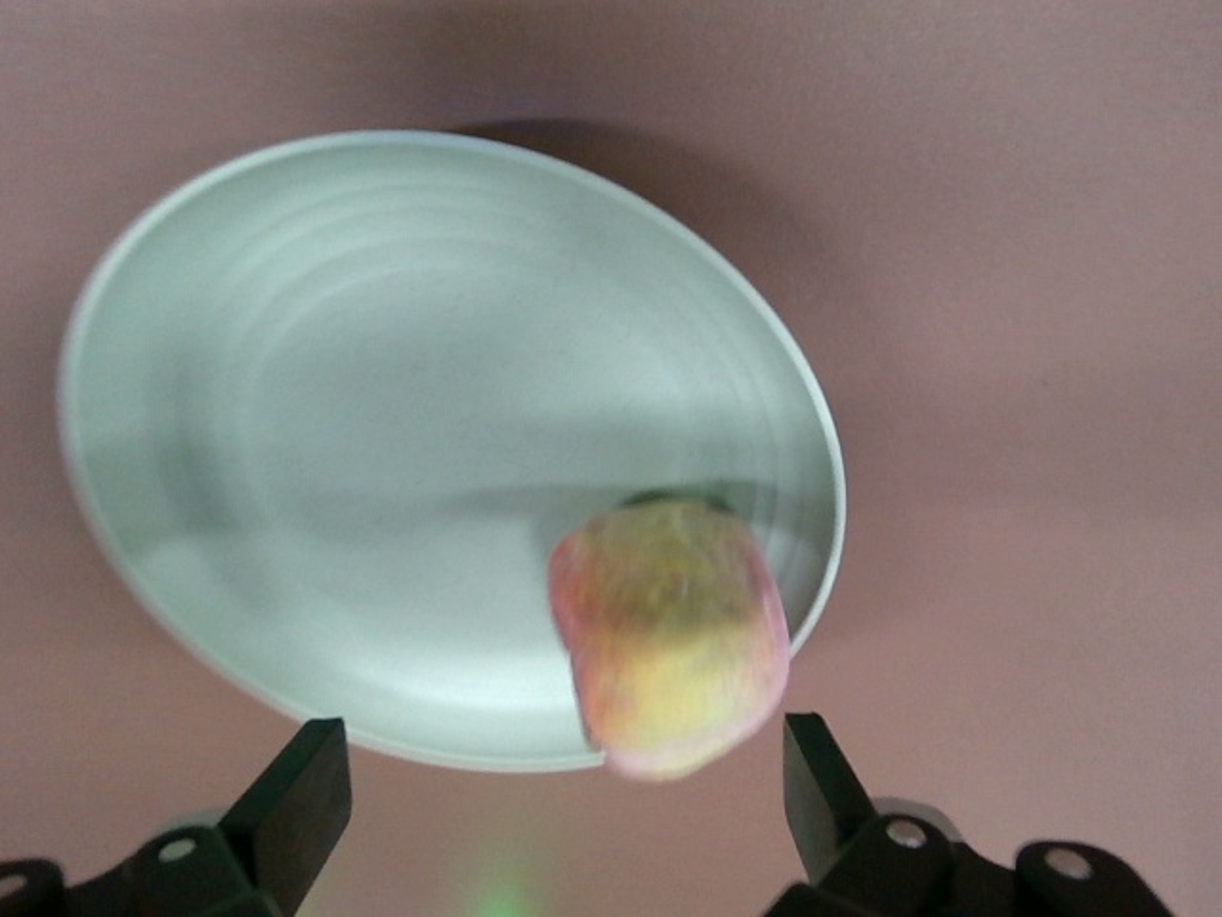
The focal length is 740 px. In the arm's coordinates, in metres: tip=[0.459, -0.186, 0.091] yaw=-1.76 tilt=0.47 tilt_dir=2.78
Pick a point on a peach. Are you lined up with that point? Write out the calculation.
Peach: at (667, 631)
Going straight down, the gripper lands at: (588, 589)
Offset right in the image: about 0.022 m
Offset up in the image: about -0.001 m
Image right, in the arm's axes = (cos(yaw), sin(yaw)) = (cos(-1.76), sin(-1.76)) = (-0.188, -0.982)
Image up, in the arm's axes = (-sin(yaw), cos(yaw)) = (0.982, -0.188)
Move = offset right * image right + offset up * image up = 0.022 * (-0.188, -0.982) + (-0.001) * (0.982, -0.188) = (-0.005, -0.021) m
New position = tip + move = (0.459, -0.186) + (-0.005, -0.021) = (0.454, -0.207) m
Length of the move = sqrt((-0.005)^2 + (-0.021)^2) = 0.022 m
Lined up (within 0.02 m)? 0.022 >= 0.02, so no
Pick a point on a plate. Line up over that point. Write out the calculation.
Plate: at (344, 421)
Going straight down, the gripper lands at: (588, 589)
Offset right in the image: about -0.078 m
Offset up in the image: about 0.027 m
Image right, in the arm's axes = (cos(yaw), sin(yaw)) = (cos(-1.76), sin(-1.76)) = (-0.188, -0.982)
Image up, in the arm's axes = (-sin(yaw), cos(yaw)) = (0.982, -0.188)
Move = offset right * image right + offset up * image up = -0.078 * (-0.188, -0.982) + 0.027 * (0.982, -0.188) = (0.041, 0.072) m
New position = tip + move = (0.459, -0.186) + (0.041, 0.072) = (0.500, -0.114) m
Length of the move = sqrt(0.041^2 + 0.072^2) = 0.083 m
Already lined up (within 0.02 m)? 0.083 >= 0.02, so no
